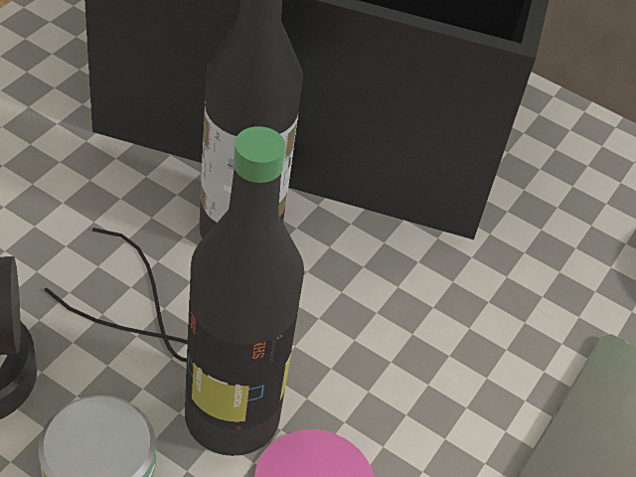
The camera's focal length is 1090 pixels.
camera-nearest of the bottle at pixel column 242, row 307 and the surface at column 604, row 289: The bottle at pixel column 242, row 307
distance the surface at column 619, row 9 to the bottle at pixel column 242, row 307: 93 centimeters
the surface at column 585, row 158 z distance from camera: 111 centimeters
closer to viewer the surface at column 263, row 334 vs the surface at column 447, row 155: The surface at column 263, row 334
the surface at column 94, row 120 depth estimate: 104 centimeters
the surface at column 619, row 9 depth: 144 centimeters
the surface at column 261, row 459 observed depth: 84 centimeters
